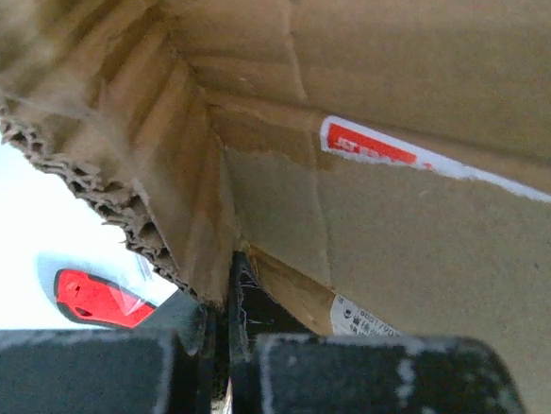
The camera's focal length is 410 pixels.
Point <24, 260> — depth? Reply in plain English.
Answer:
Roughly 29.6 centimetres from the viewpoint.
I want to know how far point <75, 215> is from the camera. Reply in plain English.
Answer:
Depth: 33.2 centimetres.
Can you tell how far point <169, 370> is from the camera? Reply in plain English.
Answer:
3.4 centimetres, roughly.
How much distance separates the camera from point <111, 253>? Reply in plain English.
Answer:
Depth: 35.0 centimetres.
